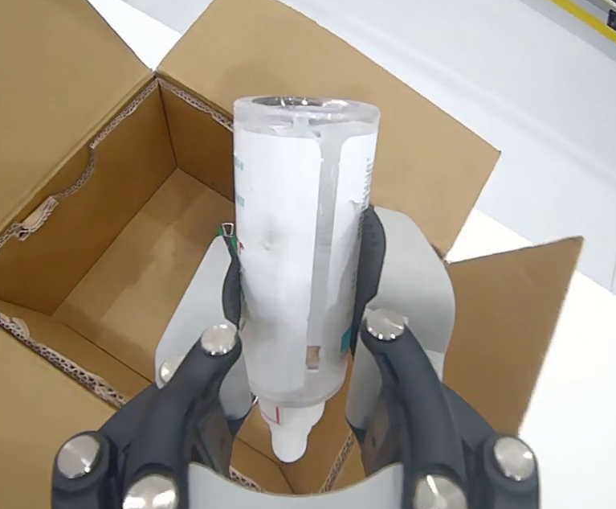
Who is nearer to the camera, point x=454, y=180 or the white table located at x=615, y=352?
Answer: point x=454, y=180
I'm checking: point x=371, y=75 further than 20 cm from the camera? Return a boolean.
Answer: true
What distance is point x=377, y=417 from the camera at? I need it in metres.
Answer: 0.087
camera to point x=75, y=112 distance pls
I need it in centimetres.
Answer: 29.3
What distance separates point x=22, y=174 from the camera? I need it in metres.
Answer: 0.277
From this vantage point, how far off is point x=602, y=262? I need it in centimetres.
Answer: 134.8
